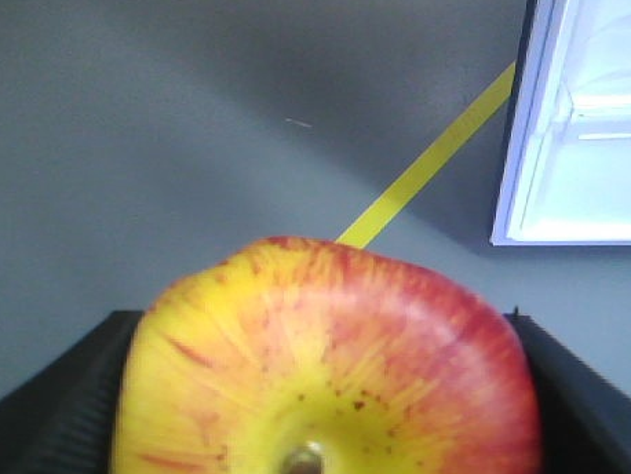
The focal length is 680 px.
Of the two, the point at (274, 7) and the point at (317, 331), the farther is the point at (274, 7).
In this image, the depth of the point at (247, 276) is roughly 0.10 m.
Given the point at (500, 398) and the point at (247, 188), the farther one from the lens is the point at (247, 188).
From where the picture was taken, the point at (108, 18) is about 1.81 m away.
